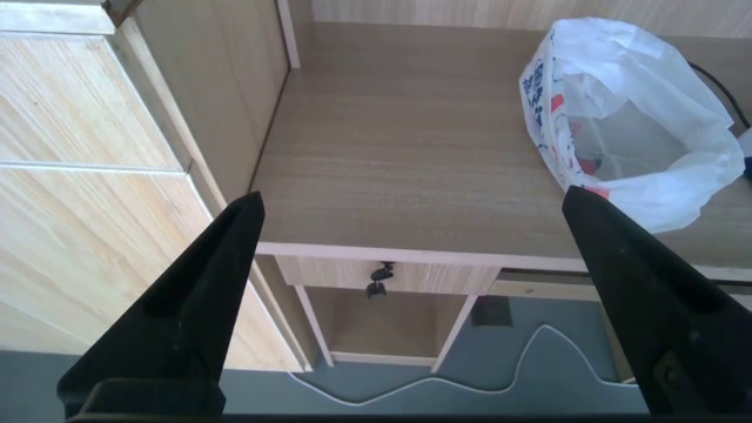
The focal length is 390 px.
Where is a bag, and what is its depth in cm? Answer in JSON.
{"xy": [630, 118], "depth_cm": 56.5}
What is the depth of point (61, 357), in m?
1.178
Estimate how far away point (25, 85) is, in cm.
29.0
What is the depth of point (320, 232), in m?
0.456
